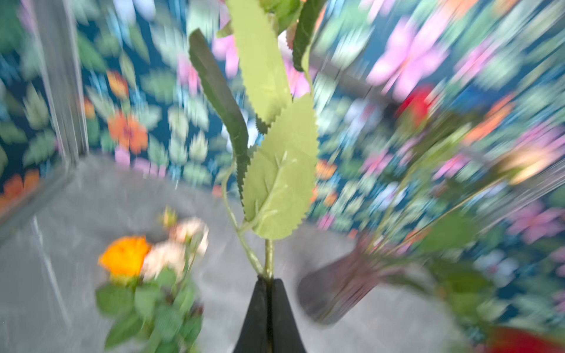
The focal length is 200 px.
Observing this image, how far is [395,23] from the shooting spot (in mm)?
349

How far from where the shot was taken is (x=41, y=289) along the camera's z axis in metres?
0.287

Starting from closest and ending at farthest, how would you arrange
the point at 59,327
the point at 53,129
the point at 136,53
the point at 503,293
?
the point at 59,327 < the point at 136,53 < the point at 53,129 < the point at 503,293

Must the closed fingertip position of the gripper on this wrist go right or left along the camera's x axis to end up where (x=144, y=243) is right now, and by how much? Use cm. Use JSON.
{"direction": "left", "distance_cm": 22.5}

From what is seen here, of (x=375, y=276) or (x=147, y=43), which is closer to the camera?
(x=375, y=276)

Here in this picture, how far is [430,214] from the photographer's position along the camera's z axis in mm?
690

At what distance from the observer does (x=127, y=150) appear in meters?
0.480

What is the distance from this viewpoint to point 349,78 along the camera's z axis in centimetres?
39.4

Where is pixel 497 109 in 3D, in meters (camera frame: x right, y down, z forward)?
(0.510, -0.146, 0.446)

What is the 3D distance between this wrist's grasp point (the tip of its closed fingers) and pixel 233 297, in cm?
35.6

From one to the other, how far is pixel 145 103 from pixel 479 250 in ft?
3.584

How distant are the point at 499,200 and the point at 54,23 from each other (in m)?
1.171

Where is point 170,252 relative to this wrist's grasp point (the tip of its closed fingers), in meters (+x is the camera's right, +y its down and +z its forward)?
(-0.174, 0.069, 0.240)

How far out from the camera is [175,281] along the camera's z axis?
337 mm

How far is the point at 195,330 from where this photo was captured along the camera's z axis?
0.313 metres

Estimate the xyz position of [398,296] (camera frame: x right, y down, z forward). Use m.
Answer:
(0.384, 0.342, 0.603)

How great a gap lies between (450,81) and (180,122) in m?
0.581

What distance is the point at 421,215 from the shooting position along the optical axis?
692 mm

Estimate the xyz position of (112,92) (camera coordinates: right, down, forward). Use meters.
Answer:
(-0.326, -0.163, 0.399)

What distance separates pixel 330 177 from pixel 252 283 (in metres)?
0.333

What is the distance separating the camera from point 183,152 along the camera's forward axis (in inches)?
19.23

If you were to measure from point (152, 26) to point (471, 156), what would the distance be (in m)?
0.771

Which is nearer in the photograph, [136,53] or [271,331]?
[271,331]

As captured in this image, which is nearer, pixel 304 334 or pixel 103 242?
pixel 103 242

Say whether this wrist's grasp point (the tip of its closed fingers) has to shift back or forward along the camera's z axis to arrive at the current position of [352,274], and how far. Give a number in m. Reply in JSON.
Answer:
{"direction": "forward", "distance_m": 0.263}

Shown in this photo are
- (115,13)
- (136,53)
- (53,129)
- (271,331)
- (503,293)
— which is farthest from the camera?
(503,293)

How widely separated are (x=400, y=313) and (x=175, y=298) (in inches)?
23.91
